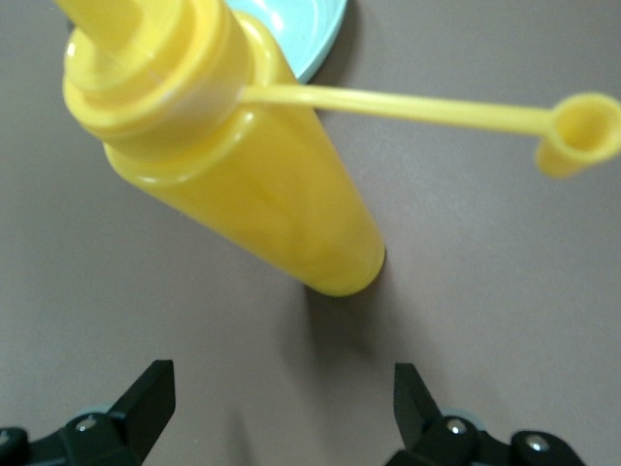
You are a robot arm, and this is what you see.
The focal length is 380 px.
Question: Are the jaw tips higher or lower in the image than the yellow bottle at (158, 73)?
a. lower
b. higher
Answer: a

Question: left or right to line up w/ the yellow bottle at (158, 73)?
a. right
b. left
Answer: b

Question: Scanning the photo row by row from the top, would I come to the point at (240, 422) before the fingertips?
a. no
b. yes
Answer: a

